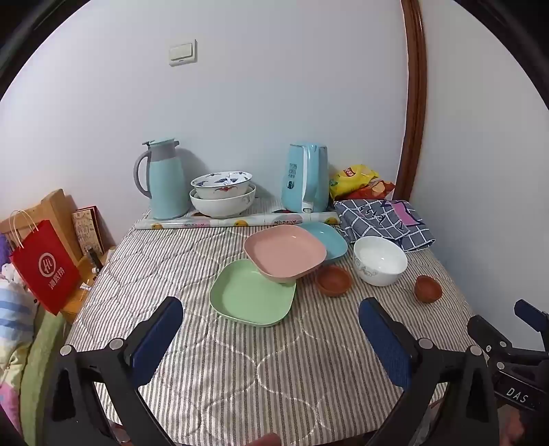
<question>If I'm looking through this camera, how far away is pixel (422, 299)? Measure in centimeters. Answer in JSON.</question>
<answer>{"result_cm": 33.5}</answer>
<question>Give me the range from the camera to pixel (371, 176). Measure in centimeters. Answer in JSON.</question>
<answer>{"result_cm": 58.9}</answer>
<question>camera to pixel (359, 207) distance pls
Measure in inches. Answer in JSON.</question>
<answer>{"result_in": 21.1}</answer>
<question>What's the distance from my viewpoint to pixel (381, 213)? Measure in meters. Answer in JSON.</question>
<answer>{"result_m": 0.529}</answer>
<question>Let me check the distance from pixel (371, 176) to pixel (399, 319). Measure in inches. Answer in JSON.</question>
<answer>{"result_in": 17.5}</answer>
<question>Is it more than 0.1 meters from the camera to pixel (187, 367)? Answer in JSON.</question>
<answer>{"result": true}</answer>
